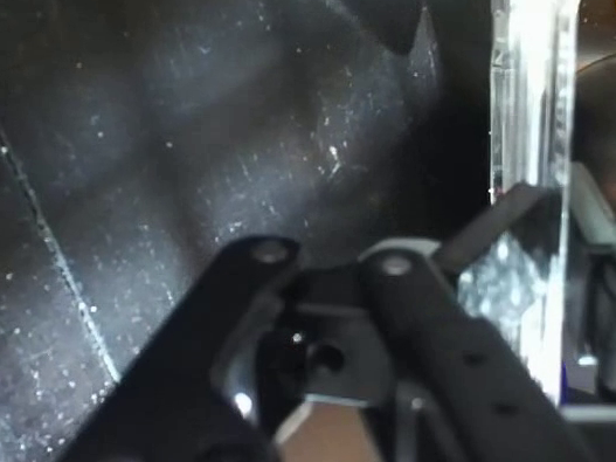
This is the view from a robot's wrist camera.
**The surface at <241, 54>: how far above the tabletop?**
It's 0.0 cm up.

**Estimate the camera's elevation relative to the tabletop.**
The camera is at 14.9 cm.

